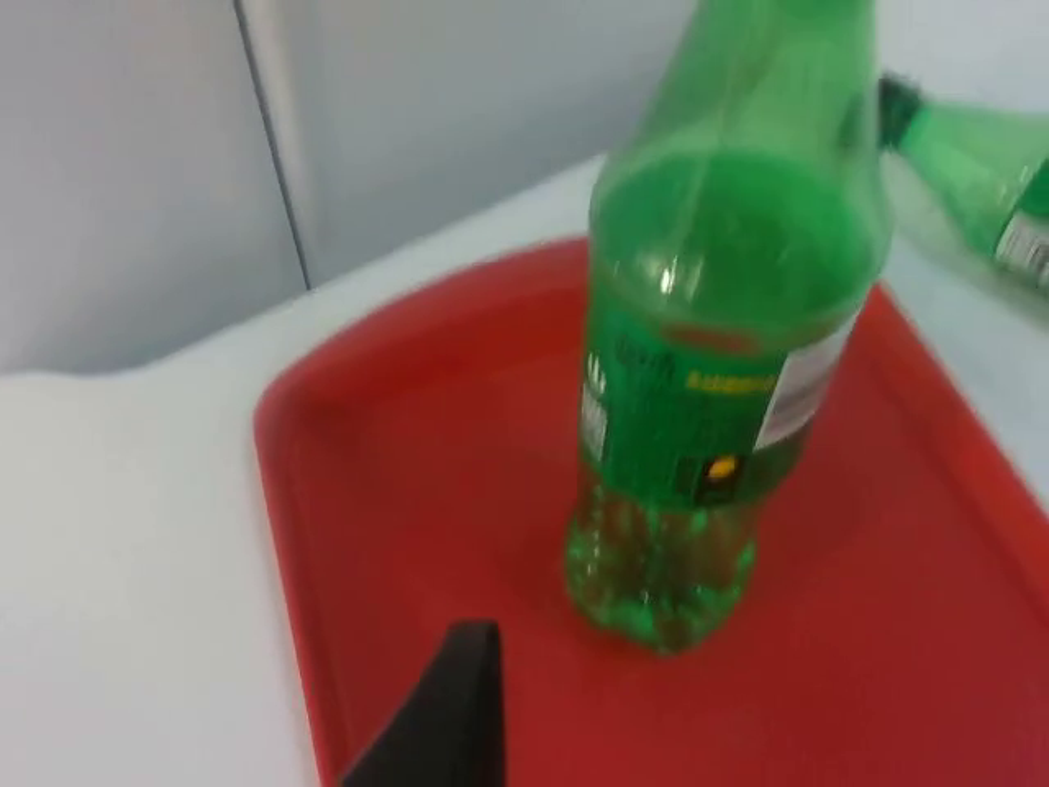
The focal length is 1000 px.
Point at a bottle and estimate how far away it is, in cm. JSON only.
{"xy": [741, 230], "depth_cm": 19.0}
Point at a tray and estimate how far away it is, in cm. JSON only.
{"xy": [879, 656], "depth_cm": 32.8}
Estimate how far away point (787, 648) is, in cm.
32.9
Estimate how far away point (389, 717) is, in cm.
31.1
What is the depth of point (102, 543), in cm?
35.3
